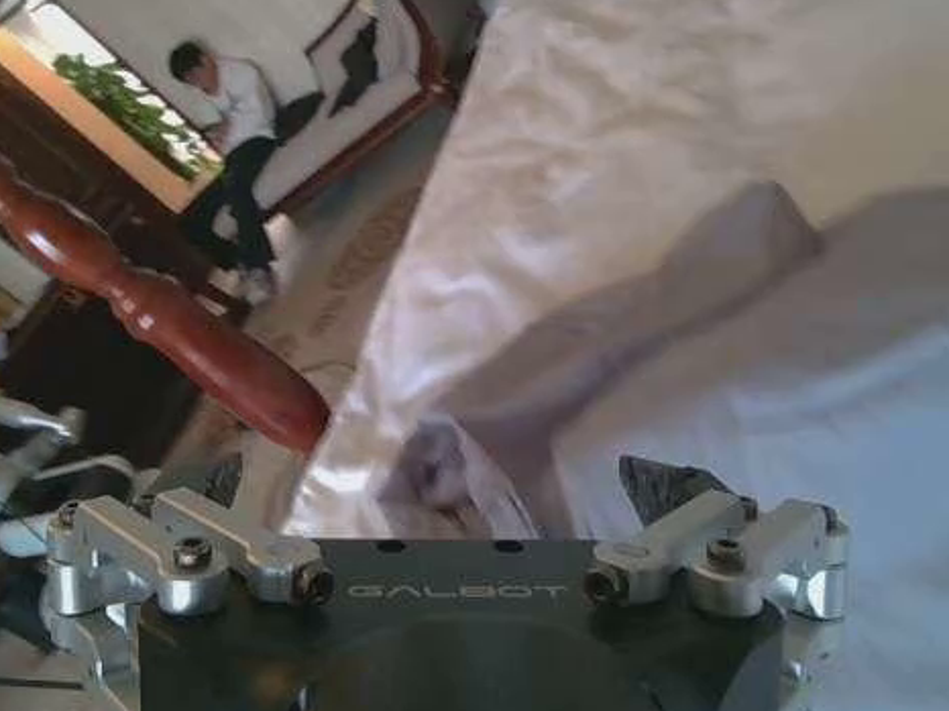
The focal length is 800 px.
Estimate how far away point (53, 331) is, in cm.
320.8
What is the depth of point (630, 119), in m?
0.83
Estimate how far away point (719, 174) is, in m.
0.67
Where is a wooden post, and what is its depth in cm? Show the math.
Location: (253, 384)
Opposite edges: (43, 267), (82, 215)
Size in the image = √((82 − 43)² + (267 − 215)²) = 65 px
Physical size ≈ 7.9 cm
Distance = focal length × physical size / size in the image = 800 × 7.9 / 65 = 97.2 cm
